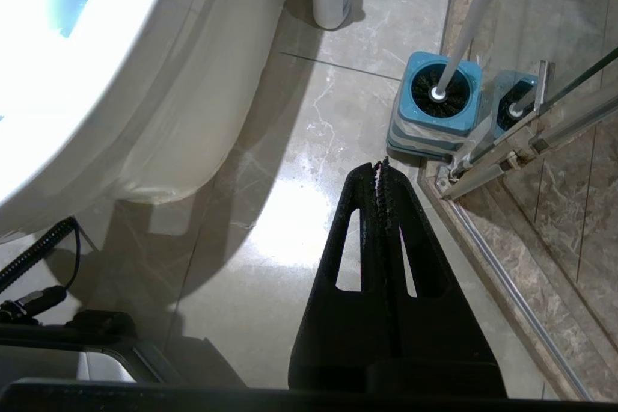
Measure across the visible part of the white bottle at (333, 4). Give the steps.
Real size ≈ 6.4 cm
Endpoints: (313, 4), (350, 4)
Apparent size = 350 − 313 = 37 px
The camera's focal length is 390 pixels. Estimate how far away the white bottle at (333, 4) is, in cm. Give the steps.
Depth = focal length × real size ÷ apparent size = 390 × 6.4 ÷ 37 = 67.5 cm
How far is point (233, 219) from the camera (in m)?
0.650
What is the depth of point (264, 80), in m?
0.686
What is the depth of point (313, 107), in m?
0.682
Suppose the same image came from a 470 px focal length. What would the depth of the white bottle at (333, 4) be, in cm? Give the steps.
Depth = focal length × real size ÷ apparent size = 470 × 6.4 ÷ 37 = 81.3 cm
